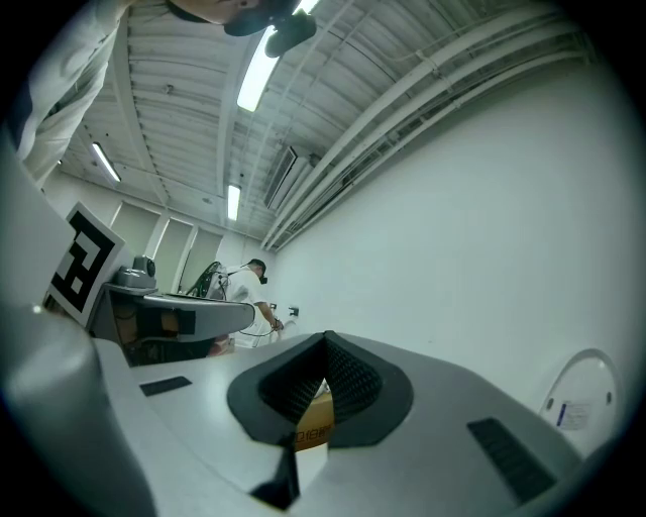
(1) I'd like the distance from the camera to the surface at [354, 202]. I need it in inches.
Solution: Approx. 63.2 inches.
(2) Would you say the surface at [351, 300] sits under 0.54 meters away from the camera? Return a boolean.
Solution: False
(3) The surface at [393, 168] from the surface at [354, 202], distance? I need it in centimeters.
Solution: Approx. 53.4 centimeters.
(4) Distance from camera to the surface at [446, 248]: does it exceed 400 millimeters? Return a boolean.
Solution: True
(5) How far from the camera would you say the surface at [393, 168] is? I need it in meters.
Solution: Approx. 1.228 meters.
